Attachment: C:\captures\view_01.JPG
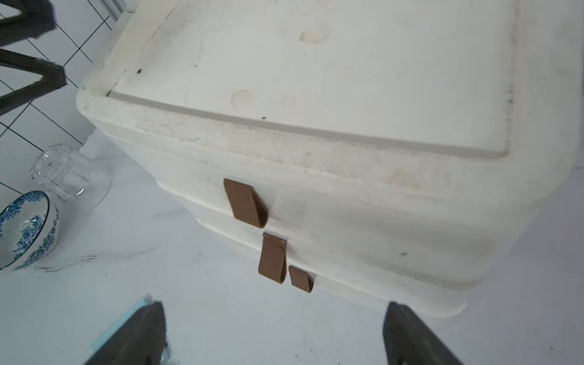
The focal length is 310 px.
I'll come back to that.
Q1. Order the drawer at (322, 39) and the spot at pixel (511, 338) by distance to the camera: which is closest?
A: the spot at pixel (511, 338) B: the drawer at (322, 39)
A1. B

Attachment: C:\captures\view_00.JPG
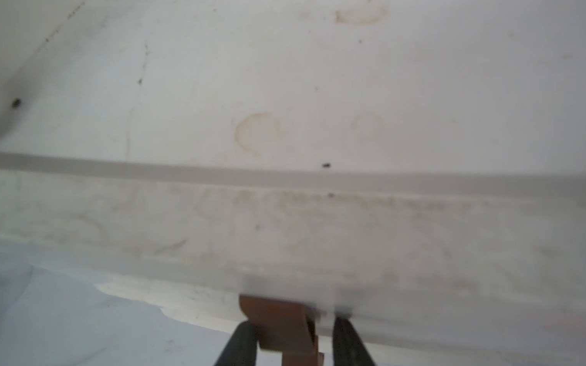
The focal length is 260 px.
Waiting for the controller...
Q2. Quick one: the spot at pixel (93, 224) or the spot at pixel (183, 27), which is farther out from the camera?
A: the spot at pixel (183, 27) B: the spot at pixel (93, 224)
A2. A

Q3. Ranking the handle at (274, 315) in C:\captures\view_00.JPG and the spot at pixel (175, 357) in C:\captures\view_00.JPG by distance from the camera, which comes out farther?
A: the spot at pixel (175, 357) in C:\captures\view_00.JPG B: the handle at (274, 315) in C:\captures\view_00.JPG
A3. A

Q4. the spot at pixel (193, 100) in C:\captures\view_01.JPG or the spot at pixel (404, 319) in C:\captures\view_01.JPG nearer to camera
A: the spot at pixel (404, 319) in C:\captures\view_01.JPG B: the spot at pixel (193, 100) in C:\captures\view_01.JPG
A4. A

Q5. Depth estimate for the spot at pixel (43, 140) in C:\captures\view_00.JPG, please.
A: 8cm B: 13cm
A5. A

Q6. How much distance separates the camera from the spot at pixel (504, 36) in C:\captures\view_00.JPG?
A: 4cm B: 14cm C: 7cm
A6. C

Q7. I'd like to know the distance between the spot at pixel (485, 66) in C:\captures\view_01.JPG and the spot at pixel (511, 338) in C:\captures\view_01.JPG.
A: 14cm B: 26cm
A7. B

